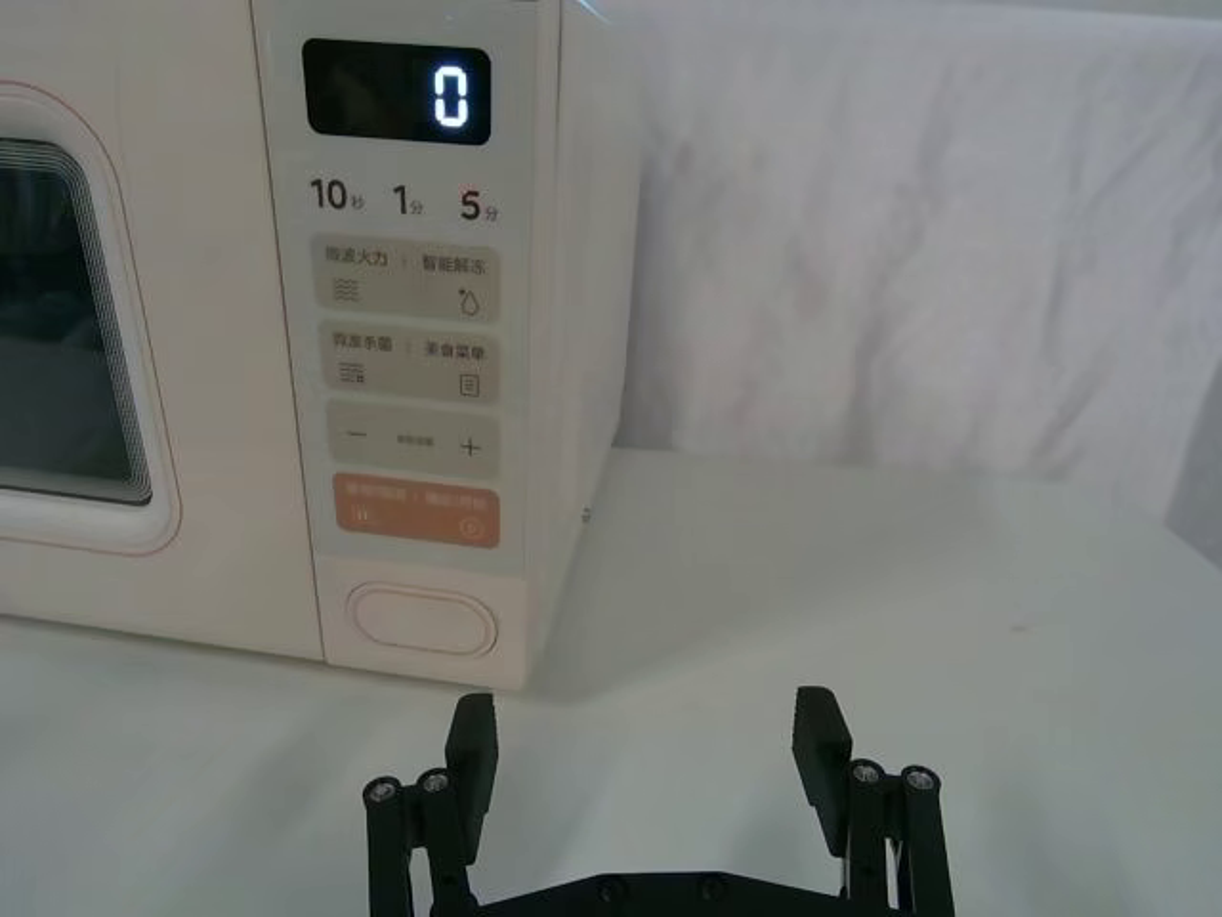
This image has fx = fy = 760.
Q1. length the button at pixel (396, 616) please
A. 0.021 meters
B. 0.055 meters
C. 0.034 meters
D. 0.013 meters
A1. B

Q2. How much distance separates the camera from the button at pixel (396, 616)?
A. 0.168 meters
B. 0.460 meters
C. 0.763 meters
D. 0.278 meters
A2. D

